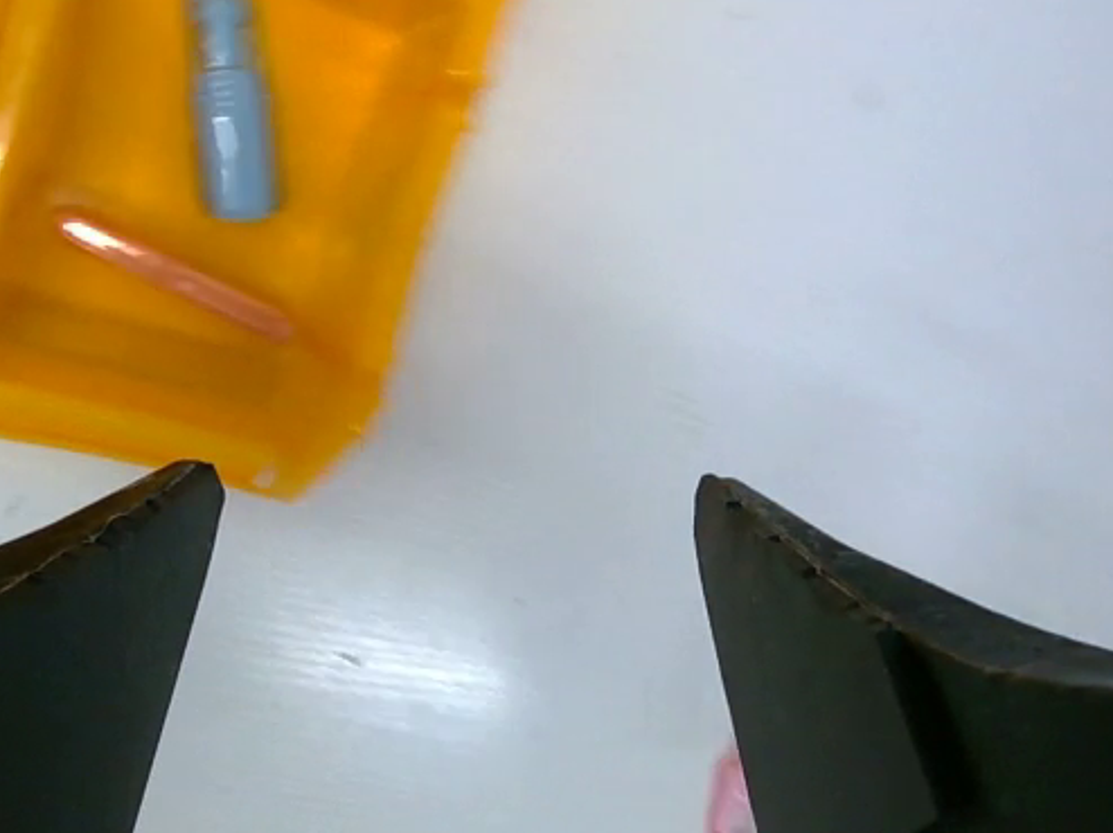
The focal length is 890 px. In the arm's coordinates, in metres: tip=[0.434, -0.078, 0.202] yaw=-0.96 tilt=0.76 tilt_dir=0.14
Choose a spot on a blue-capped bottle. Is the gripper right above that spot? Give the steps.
Blue-capped bottle: pixel (233, 154)
Going straight down, the gripper lands at: (269, 329)
Gap right in the picture ≈ -0.011 m
Gap up in the picture ≈ 0.060 m
Picture right, in the arm's axes = (cos(yaw), sin(yaw)) = (cos(-0.96), sin(-0.96)) = (0.574, -0.819)
Picture up, in the arm's axes = (-sin(yaw), cos(yaw)) = (0.819, 0.574)
Move = gap right * picture right + gap up * picture up = -0.011 * (0.574, -0.819) + 0.060 * (0.819, 0.574) = (0.043, 0.043) m
Goal = tip + move = (0.434, -0.078) + (0.043, 0.043) = (0.477, -0.035) m
Distance to move = sqrt(0.043^2 + 0.043^2) = 0.061 m
Lined up (within 0.02 m)? 0.061 >= 0.02, so no
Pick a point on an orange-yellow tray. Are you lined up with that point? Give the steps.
Orange-yellow tray: pixel (14, 25)
Going straight down, the gripper lands at: (269, 329)
Gap right in the picture ≈ -0.068 m
Gap up in the picture ≈ 0.086 m
Picture right, in the arm's axes = (cos(yaw), sin(yaw)) = (cos(-0.96), sin(-0.96)) = (0.574, -0.819)
Picture up, in the arm's axes = (-sin(yaw), cos(yaw)) = (0.819, 0.574)
Move = gap right * picture right + gap up * picture up = -0.068 * (0.574, -0.819) + 0.086 * (0.819, 0.574) = (0.031, 0.105) m
Goal = tip + move = (0.434, -0.078) + (0.031, 0.105) = (0.465, 0.027) m
Distance to move = sqrt(0.031^2 + 0.105^2) = 0.109 m
Lined up (within 0.02 m)? 0.109 >= 0.02, so no
